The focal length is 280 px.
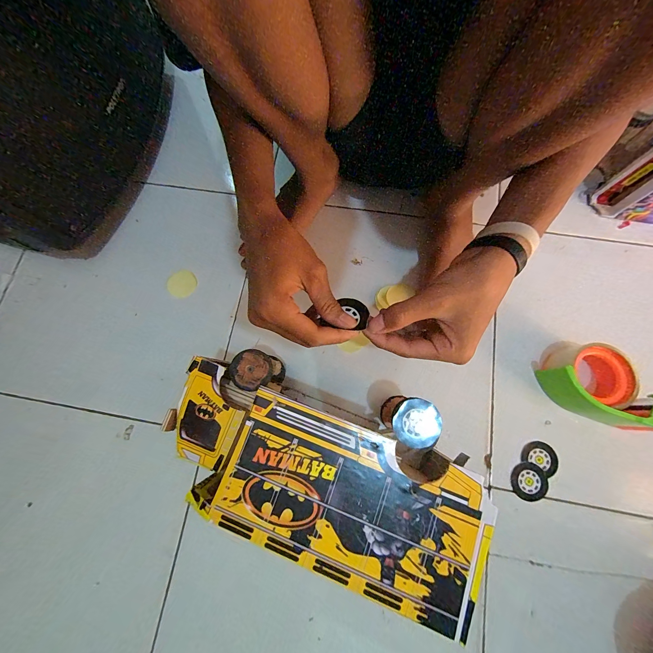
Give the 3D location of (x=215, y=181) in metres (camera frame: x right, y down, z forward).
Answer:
(-0.212, -0.275, 0.539)

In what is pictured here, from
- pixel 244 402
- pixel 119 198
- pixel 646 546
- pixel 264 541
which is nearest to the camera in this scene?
pixel 264 541

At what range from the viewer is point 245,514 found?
0.271 meters

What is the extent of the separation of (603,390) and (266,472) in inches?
17.39

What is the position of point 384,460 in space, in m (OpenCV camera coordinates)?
(0.056, 0.129, 0.272)

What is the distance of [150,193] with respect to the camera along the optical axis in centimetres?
50.6

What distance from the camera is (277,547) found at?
10.41 inches

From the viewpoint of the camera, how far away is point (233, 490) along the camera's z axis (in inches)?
10.81

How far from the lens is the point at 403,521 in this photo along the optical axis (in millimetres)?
262

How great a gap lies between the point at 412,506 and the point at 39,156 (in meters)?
0.574

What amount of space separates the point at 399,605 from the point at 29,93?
62.9cm

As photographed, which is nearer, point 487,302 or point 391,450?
point 487,302

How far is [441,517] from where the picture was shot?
0.861 feet

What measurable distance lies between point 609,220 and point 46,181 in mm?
837

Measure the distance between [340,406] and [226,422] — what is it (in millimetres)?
168

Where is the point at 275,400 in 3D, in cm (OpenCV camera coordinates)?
(-5.2, 7.6, 29.1)

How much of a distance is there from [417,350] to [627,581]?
0.425 metres

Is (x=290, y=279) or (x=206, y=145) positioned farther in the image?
(x=206, y=145)

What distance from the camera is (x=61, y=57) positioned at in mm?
339

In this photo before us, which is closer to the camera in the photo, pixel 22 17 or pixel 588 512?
pixel 22 17

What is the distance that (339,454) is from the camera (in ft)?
0.913

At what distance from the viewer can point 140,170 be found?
0.507 m

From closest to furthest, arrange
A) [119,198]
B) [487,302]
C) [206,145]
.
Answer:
1. [487,302]
2. [119,198]
3. [206,145]
